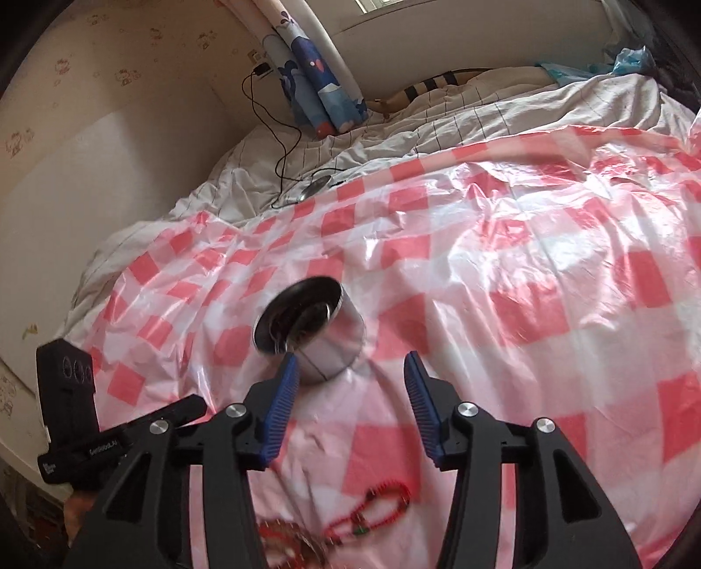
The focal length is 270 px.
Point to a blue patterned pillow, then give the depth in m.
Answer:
(324, 82), 0.639 m

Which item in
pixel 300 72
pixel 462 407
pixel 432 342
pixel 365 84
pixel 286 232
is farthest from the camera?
pixel 365 84

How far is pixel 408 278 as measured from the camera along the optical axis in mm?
249

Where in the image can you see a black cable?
(280, 131)

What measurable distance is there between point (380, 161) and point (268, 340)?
1.569ft

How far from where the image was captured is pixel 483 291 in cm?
20.3

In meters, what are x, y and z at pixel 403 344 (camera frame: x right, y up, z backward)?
(0.042, -0.041, -0.212)

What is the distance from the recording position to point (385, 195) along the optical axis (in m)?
0.392

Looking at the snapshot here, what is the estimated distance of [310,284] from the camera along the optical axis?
0.892 feet

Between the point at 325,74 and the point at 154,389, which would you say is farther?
the point at 325,74

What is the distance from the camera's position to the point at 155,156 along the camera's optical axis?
0.666 m

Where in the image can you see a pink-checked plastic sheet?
(504, 272)

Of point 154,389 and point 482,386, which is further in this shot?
point 154,389

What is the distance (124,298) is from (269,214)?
1.323ft

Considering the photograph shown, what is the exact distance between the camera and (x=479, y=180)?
12.49 inches

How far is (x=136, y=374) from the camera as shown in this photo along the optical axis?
0.306 meters

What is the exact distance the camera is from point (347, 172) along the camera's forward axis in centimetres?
59.7

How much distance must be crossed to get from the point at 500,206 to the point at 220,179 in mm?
720

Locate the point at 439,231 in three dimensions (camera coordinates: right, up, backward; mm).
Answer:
(98, 70, -288)

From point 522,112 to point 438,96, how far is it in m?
0.337
